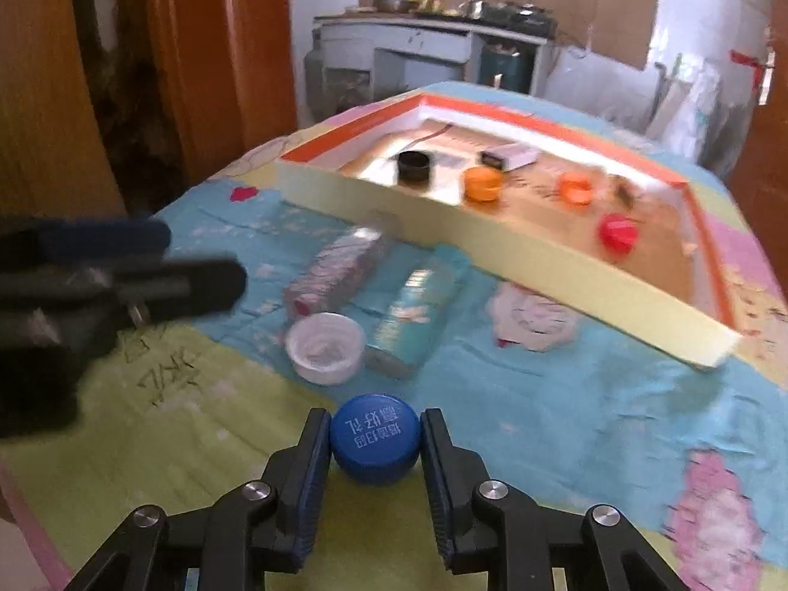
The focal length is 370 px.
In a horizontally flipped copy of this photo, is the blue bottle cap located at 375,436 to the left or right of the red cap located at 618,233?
right
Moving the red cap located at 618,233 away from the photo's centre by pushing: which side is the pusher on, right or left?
left
